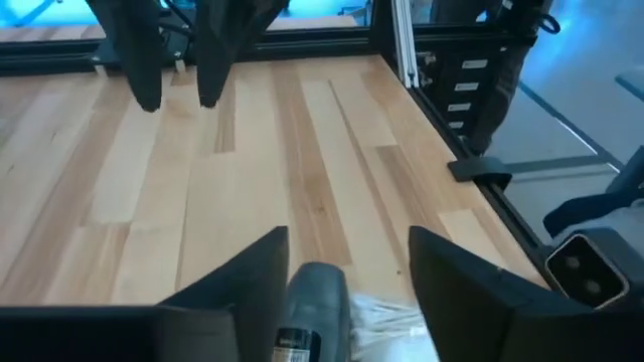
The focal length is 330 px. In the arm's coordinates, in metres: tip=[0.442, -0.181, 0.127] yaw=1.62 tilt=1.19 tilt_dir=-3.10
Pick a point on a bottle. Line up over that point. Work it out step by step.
Bottle: pixel (312, 312)
Going straight down, the gripper lands at: (341, 351)
Offset right in the picture ≈ -0.015 m
Offset up in the picture ≈ 0.018 m
Picture right, in the arm's axes = (cos(yaw), sin(yaw)) = (cos(1.62), sin(1.62)) = (-0.049, 0.999)
Picture up, in the arm's axes = (-sin(yaw), cos(yaw)) = (-0.999, -0.049)
Move = offset right × picture right + offset up × picture up = -0.015 × (-0.049, 0.999) + 0.018 × (-0.999, -0.049) = (-0.017, -0.016) m
New position = tip + move = (0.442, -0.181) + (-0.017, -0.016) = (0.425, -0.197) m
Length of the move = √((-0.017)² + (-0.016)²) = 0.023 m
Lined up before moving (within 0.02 m)? 0.023 ≥ 0.02, so no
